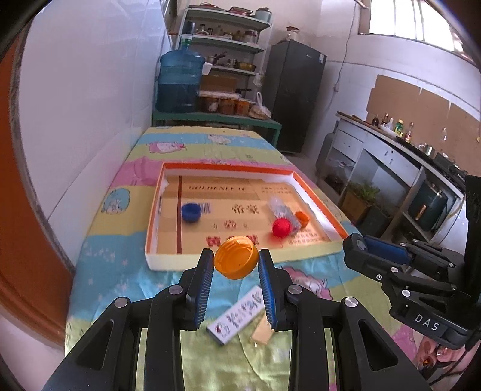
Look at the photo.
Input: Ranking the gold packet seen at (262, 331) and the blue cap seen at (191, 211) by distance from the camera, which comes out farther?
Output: the blue cap
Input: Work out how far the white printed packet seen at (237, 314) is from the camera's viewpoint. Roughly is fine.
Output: 17 cm
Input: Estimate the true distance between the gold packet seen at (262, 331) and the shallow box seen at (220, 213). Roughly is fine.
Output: 19 cm
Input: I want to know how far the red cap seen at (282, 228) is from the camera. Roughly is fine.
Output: 28 cm
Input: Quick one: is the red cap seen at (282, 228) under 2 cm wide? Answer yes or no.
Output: no
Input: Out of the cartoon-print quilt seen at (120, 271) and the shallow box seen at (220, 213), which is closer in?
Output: the cartoon-print quilt
